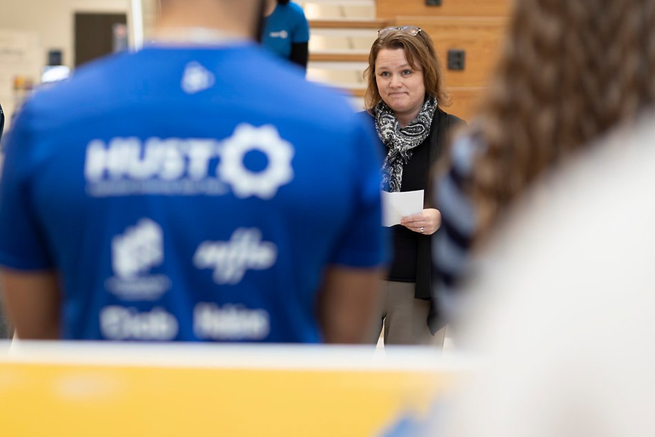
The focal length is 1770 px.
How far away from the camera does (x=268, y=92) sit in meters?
2.29

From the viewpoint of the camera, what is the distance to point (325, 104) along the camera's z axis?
7.56ft

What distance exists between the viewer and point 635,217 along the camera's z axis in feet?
2.88

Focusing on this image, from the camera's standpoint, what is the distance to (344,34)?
14.9 metres

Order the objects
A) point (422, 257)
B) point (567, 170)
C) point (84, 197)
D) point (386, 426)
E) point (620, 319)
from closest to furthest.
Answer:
point (620, 319) → point (567, 170) → point (386, 426) → point (84, 197) → point (422, 257)

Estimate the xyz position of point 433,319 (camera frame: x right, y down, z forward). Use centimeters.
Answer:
(38, 36, 634)

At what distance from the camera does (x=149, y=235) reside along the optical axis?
87.6 inches

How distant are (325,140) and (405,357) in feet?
1.70

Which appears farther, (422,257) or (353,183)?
(422,257)

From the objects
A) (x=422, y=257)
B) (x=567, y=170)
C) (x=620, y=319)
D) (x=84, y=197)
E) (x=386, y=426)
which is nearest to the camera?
(x=620, y=319)

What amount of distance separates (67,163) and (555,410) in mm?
1436

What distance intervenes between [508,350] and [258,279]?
1.36 metres

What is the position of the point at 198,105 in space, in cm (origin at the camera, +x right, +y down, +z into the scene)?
(-16, -14, 225)

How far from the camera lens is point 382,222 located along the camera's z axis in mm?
2462

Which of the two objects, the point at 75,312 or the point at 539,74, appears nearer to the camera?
the point at 539,74

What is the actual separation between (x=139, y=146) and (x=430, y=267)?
4.10m

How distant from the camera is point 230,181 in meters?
2.20

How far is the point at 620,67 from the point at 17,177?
2.71ft

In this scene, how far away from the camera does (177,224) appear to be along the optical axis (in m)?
2.21

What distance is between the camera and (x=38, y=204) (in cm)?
229

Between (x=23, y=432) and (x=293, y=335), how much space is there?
0.51 meters

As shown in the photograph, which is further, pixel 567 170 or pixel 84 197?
pixel 84 197

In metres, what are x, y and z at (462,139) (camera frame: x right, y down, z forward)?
(0.15, -0.09, 2.03)
